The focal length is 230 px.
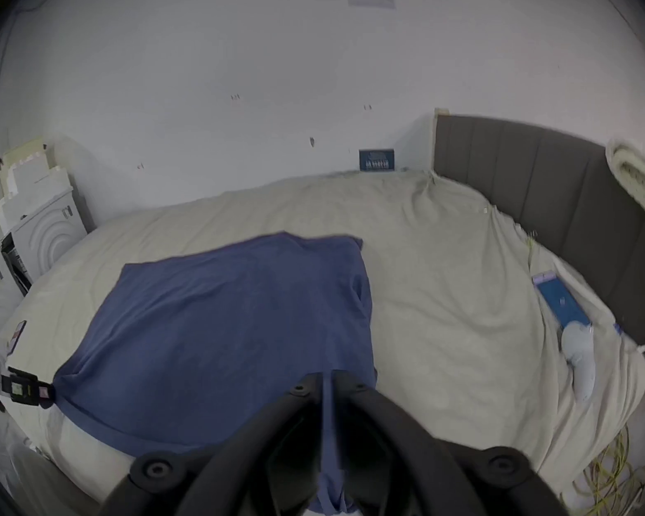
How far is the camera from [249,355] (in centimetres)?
30.1

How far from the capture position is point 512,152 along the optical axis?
46.2 cm

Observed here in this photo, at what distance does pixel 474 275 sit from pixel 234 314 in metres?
0.433

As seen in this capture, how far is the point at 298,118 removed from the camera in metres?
0.975

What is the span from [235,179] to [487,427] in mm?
1276

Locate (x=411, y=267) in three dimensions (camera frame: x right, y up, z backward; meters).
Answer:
(0.166, -0.016, -0.420)

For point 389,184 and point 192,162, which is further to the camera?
point 192,162

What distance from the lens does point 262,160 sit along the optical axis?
1.073 meters

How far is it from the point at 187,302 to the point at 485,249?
2.022 feet

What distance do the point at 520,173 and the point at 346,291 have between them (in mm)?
559

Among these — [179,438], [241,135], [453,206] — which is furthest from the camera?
[241,135]

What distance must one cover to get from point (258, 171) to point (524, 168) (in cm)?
108.9

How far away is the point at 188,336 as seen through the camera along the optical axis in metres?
0.333

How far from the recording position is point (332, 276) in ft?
1.340

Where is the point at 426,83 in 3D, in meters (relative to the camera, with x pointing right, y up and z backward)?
(0.489, 0.858, -0.864)

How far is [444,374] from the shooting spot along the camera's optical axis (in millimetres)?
243

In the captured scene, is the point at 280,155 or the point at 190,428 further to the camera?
the point at 280,155

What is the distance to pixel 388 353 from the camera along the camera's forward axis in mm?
283

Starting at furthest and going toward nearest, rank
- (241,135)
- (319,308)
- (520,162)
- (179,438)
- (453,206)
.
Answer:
(241,135) > (453,206) > (520,162) > (319,308) > (179,438)

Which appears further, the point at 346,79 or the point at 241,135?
the point at 241,135

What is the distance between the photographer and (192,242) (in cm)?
60.7

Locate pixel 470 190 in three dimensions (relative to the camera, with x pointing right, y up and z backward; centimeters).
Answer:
(47.0, 22.4, -63.8)

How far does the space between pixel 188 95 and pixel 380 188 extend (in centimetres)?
103.2
